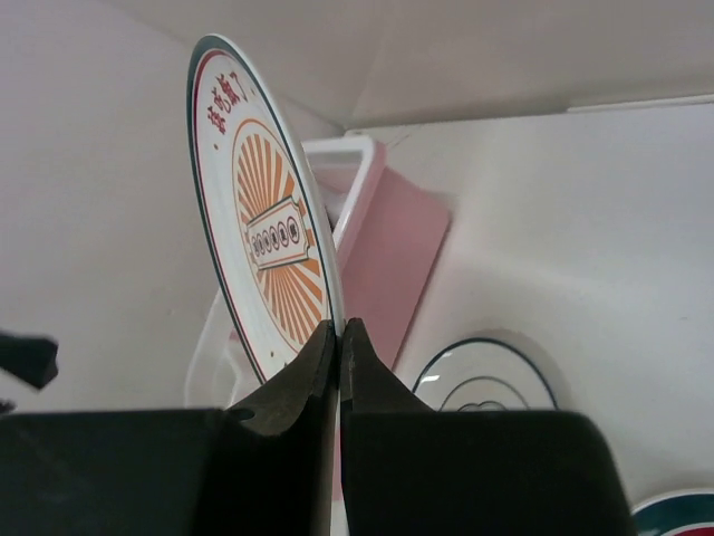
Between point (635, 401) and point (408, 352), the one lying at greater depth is point (408, 352).
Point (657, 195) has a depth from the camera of 13.1 inches.
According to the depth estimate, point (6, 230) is 26.7 inches from the camera.
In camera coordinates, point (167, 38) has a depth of 28.3 inches.
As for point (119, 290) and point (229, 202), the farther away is point (119, 290).
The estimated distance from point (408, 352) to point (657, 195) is 11.3 inches.
